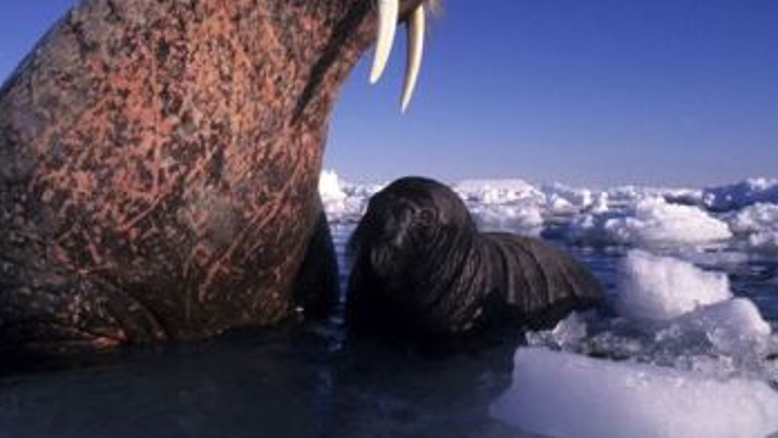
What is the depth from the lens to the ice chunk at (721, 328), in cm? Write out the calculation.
Edge pixels: (681, 321), (770, 325)
True size parallel to the image plane: about 38.2 cm
Size in the image = sqrt((770 - 681)^2 + (325 - 321)^2) = 89 px
Focal length: about 870 px
Distance = focal length * true size / size in the image = 870 * 38.2 / 89 = 373.4 cm
